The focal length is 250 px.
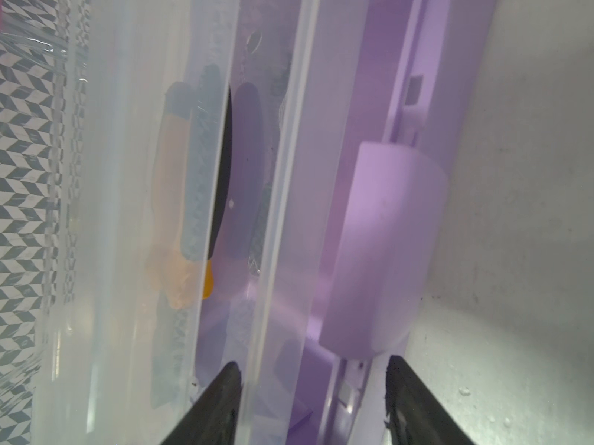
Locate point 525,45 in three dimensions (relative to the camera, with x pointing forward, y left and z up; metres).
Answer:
(0.110, -0.095, 0.070)

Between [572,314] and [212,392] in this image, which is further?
[572,314]

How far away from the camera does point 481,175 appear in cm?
11.7

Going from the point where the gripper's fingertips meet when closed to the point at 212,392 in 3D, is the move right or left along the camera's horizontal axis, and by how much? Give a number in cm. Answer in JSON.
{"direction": "left", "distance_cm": 2.6}

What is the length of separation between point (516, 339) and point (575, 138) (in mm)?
76

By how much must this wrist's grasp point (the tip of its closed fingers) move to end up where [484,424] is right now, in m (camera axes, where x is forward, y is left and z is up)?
(0.015, -0.079, -0.028)

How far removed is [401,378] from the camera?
0.079 meters

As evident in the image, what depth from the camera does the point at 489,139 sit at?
0.379ft

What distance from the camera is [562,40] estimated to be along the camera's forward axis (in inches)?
4.07

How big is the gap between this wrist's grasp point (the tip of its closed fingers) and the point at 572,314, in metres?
0.103

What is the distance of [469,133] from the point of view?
4.74 inches

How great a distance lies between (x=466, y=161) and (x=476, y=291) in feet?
0.183

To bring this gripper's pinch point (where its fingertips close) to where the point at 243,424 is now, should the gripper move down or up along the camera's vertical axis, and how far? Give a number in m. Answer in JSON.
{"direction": "down", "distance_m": 0.026}

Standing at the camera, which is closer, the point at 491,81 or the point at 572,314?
the point at 572,314

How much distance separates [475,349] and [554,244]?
50mm

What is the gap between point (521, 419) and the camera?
0.103 metres

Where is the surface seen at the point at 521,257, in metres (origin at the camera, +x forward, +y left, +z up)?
(0.106, -0.091, -0.013)

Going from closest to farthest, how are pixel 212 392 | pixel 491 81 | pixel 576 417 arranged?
pixel 212 392 < pixel 576 417 < pixel 491 81

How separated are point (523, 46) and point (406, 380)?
0.134 metres

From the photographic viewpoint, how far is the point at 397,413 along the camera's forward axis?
0.079m

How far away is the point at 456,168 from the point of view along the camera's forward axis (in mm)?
122

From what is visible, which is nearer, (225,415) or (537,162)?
(225,415)

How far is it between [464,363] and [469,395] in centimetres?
1.3

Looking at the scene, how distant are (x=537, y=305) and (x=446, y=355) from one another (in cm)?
4.1

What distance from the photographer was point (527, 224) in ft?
0.348

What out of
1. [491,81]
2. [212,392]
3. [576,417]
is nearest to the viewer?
[212,392]

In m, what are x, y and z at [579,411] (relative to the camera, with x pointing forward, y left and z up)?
(0.093, -0.101, -0.064)
